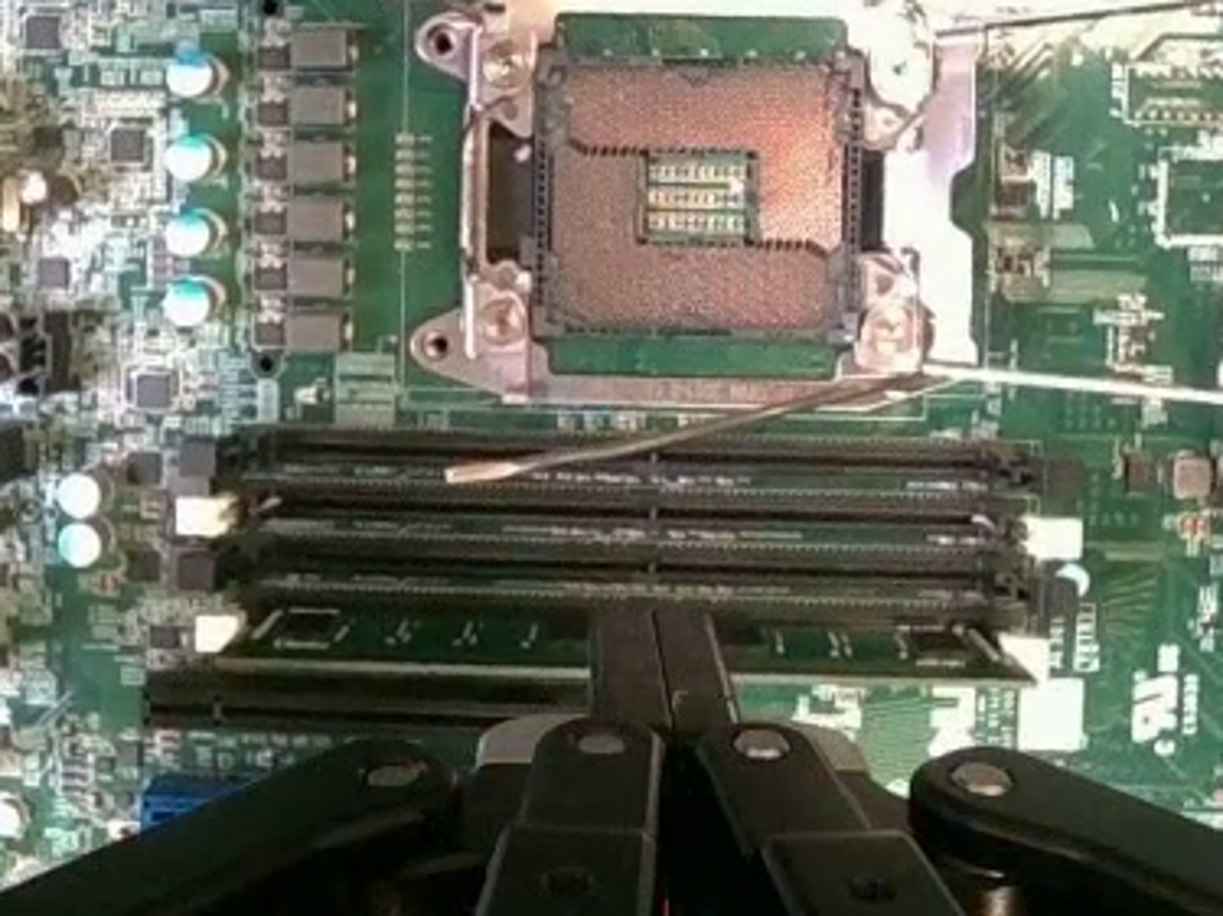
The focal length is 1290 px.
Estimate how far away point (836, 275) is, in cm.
23.2
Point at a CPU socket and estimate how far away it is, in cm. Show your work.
Position in the image: (679, 203)
Edge pixels: (464, 197), (947, 197)
Size in the image = 947 - 464 = 483 px
True size ≈ 8.6 cm
Distance from the camera = focal length * true size / size in the image = 1290 * 8.6 / 483 = 23.0 cm
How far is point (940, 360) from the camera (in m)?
0.23
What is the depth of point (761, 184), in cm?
23.3
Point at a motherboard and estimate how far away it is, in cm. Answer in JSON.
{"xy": [1143, 598], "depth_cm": 23.4}
